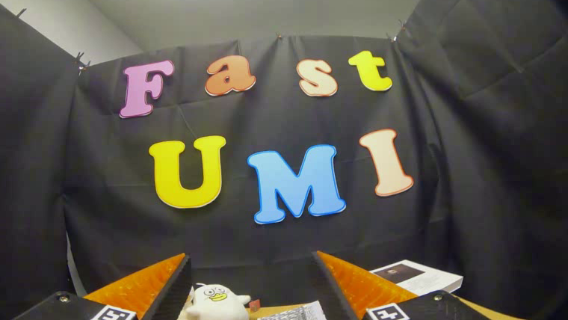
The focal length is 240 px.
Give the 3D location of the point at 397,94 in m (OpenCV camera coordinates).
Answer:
(0.561, -0.357, 1.064)

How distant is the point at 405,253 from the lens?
0.858 meters

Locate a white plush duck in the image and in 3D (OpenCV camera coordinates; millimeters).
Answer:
(218, 309), at (-154, 446, 505)

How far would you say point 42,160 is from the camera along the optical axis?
2.251ft

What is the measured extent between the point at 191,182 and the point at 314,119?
0.583m

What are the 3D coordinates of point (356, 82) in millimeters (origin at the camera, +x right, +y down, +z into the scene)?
(357, -419, 1088)

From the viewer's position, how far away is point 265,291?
0.801 m

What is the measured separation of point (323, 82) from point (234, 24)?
189.7 cm

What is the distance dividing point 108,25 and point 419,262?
130.96 inches

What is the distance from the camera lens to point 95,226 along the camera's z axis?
800 mm

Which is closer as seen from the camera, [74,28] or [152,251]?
[152,251]

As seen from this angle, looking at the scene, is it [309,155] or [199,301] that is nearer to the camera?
[199,301]

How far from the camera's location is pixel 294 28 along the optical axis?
7.897ft

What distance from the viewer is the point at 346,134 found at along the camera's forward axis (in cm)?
100.1

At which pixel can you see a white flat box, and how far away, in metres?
[417, 276], 0.512 metres

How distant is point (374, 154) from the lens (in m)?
0.972

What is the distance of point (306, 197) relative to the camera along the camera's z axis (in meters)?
0.921

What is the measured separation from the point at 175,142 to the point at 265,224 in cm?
53.6

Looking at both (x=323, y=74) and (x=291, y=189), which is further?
(x=323, y=74)
